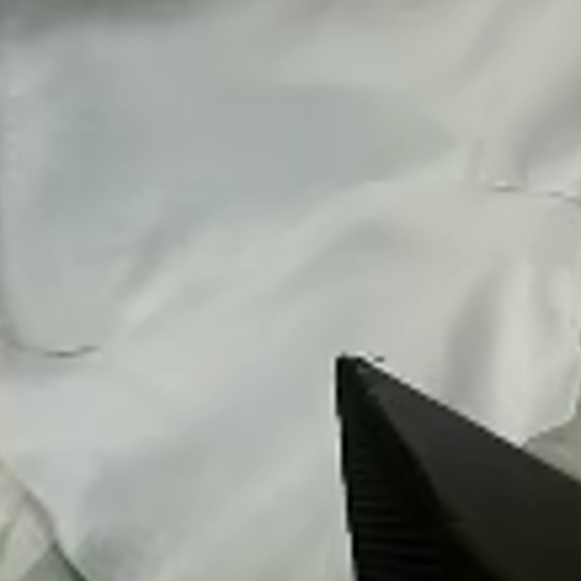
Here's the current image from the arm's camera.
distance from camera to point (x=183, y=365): 249 millimetres
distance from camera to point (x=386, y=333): 306 millimetres
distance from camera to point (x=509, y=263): 334 millimetres
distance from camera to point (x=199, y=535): 295 millimetres
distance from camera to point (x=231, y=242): 238 millimetres
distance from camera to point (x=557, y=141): 315 millimetres
